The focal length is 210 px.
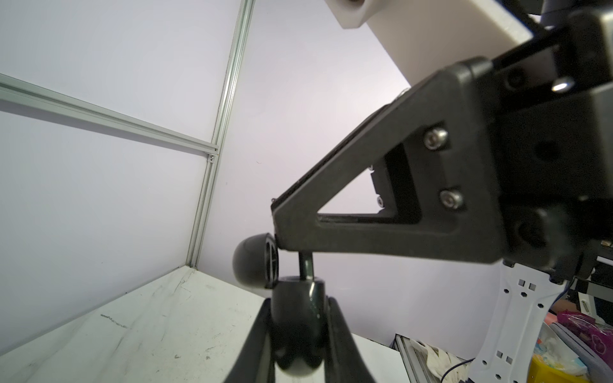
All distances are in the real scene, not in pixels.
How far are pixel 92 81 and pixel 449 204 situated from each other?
562 millimetres

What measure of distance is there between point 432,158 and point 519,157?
25mm

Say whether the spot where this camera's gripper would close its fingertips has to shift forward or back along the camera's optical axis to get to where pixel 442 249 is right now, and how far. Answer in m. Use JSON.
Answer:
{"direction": "back", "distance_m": 0.017}

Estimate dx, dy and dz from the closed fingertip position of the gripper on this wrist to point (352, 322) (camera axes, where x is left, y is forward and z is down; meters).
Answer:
(-0.169, 0.598, 0.349)

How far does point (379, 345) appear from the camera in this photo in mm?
600

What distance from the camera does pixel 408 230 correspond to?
7.9 cm

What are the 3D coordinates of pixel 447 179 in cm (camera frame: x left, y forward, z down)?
(-5.2, 7.7, -0.3)

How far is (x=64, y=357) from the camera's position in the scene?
0.359 meters

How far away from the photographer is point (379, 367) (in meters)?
0.524

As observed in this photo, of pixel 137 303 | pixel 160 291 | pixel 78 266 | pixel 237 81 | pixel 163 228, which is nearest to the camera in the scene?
pixel 78 266

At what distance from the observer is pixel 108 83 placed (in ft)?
1.355

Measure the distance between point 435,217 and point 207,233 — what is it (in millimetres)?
818

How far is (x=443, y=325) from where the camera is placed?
25.25 inches

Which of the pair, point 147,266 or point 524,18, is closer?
point 524,18

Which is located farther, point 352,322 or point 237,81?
point 237,81

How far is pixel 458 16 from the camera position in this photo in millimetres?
85

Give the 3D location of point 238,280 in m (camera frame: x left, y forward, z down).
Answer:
(0.025, 0.088, 0.035)

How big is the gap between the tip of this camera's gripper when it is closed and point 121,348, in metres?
0.506

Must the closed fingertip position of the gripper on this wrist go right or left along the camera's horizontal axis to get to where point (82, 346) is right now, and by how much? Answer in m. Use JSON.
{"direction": "left", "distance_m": 0.388}

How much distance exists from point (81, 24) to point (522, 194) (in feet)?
1.909

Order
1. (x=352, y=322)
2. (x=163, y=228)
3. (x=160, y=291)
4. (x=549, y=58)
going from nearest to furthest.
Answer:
1. (x=549, y=58)
2. (x=160, y=291)
3. (x=163, y=228)
4. (x=352, y=322)

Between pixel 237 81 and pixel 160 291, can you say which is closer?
pixel 160 291

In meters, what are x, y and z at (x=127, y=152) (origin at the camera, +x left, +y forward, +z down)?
(0.386, 0.483, -0.075)

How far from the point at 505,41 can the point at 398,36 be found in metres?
0.044

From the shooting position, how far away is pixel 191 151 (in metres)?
0.667

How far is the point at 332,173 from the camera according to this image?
0.261 ft

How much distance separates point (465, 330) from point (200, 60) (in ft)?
3.475
